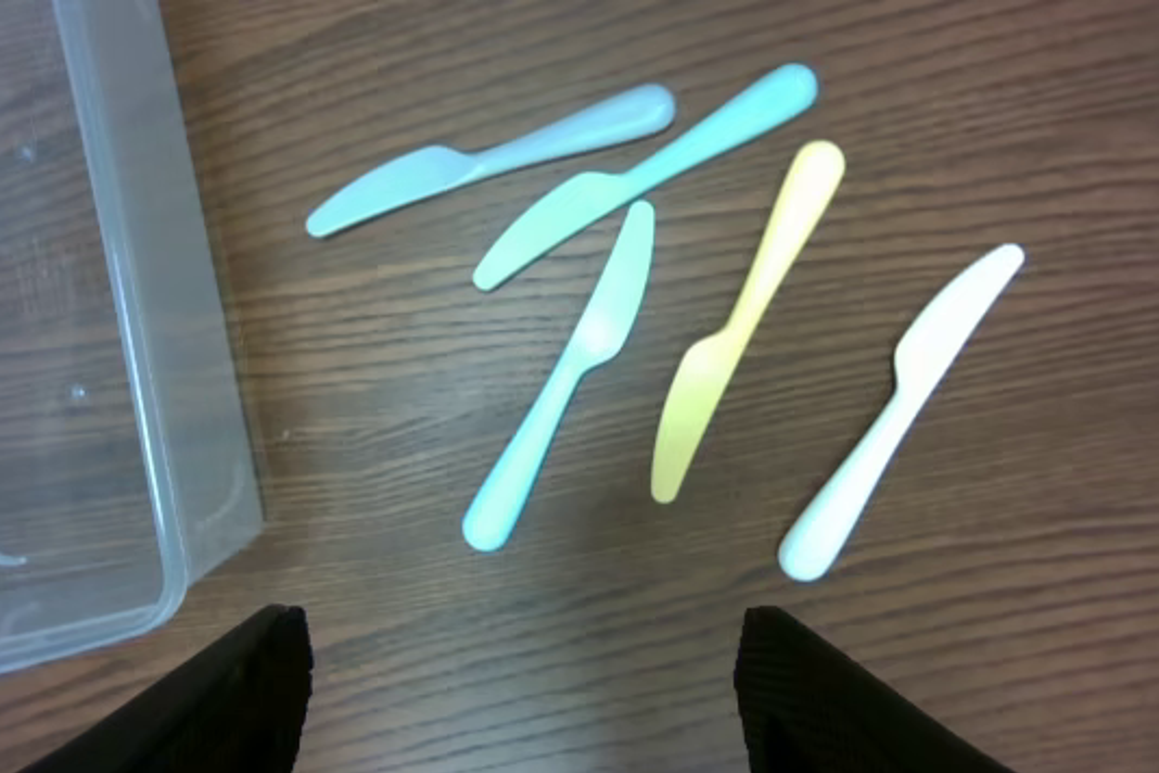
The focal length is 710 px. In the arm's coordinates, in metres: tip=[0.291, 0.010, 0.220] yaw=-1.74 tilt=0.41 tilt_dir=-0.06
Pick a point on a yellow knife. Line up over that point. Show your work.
Yellow knife: at (817, 166)
Going straight down, the gripper lands at: (536, 454)
Error right in the picture ≈ 0.122 m
Error up in the picture ≈ 0.128 m
Picture right, in the arm's axes = (cos(yaw), sin(yaw)) = (cos(-1.74), sin(-1.74)) = (-0.168, -0.986)
Picture up, in the arm's axes = (-sin(yaw), cos(yaw)) = (0.986, -0.168)
Move = error right × picture right + error up × picture up = 0.122 × (-0.168, -0.986) + 0.128 × (0.986, -0.168) = (0.106, -0.142) m
Target = tip + move = (0.291, 0.010) + (0.106, -0.142) = (0.397, -0.132) m
Distance to move = √(0.106² + (-0.142)²) = 0.177 m
Lined up before the move (within 0.02 m)? 0.177 ≥ 0.02, so no
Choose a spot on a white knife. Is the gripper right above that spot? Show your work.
White knife: at (943, 326)
Going straight down, the gripper lands at: (536, 454)
Error right in the picture ≈ 0.177 m
Error up in the picture ≈ 0.059 m
Picture right, in the arm's axes = (cos(yaw), sin(yaw)) = (cos(-1.74), sin(-1.74)) = (-0.168, -0.986)
Picture up, in the arm's axes = (-sin(yaw), cos(yaw)) = (0.986, -0.168)
Move = error right × picture right + error up × picture up = 0.177 × (-0.168, -0.986) + 0.059 × (0.986, -0.168) = (0.028, -0.184) m
Target = tip + move = (0.291, 0.010) + (0.028, -0.184) = (0.319, -0.174) m
Distance to move = √(0.028² + (-0.184)²) = 0.186 m
Lined up (within 0.02 m)? 0.186 ≥ 0.02, so no
